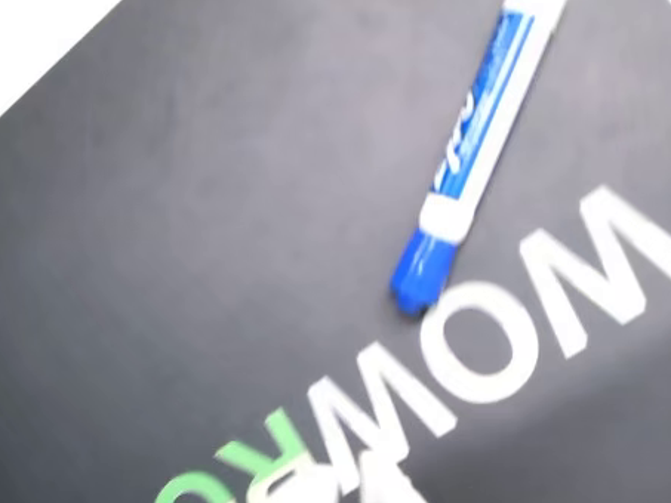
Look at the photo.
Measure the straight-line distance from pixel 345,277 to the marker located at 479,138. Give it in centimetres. 6.9
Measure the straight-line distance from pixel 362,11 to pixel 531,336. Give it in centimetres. 13.2
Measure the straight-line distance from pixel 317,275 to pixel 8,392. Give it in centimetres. 15.4
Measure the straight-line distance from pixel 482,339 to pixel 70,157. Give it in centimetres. 18.4
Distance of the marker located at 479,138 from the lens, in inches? 6.5
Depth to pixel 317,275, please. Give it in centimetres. 19.6
